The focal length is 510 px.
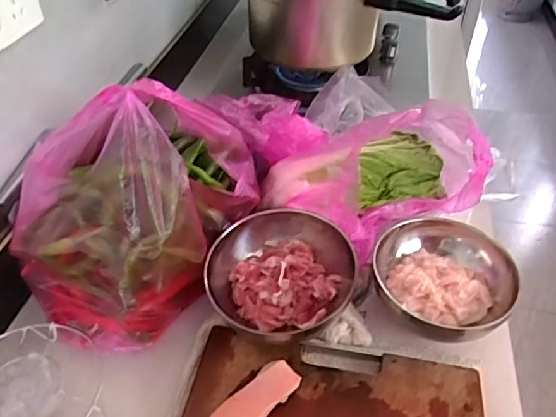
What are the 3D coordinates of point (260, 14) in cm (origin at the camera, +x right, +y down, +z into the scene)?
(-3.2, -35.6, 92.7)

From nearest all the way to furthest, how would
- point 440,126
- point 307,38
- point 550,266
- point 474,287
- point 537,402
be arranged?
1. point 474,287
2. point 440,126
3. point 307,38
4. point 537,402
5. point 550,266

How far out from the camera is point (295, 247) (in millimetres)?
615

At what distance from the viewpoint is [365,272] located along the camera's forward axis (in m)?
0.66

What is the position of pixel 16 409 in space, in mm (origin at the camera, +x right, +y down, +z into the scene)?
(-237, 182, 464)

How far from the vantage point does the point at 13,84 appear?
594 millimetres

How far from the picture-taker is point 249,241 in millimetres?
621

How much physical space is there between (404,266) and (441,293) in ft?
0.20

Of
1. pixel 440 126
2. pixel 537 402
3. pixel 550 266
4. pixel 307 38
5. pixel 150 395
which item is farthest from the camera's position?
pixel 550 266

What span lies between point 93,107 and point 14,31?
0.533ft

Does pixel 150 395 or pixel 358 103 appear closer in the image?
pixel 150 395

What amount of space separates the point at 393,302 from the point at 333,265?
0.10 metres

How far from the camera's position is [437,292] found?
59.2 cm

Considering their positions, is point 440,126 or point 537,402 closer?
point 440,126

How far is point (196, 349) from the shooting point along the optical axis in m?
0.58

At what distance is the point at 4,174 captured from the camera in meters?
0.59

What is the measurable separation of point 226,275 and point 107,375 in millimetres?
171

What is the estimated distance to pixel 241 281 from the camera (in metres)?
0.59

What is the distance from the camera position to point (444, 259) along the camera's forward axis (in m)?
0.64

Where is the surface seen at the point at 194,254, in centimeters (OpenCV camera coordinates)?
(-9.4, 5.3, 57.4)

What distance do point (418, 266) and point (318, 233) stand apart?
136 mm

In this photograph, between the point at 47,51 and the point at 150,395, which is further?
the point at 47,51

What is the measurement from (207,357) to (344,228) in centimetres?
22.5
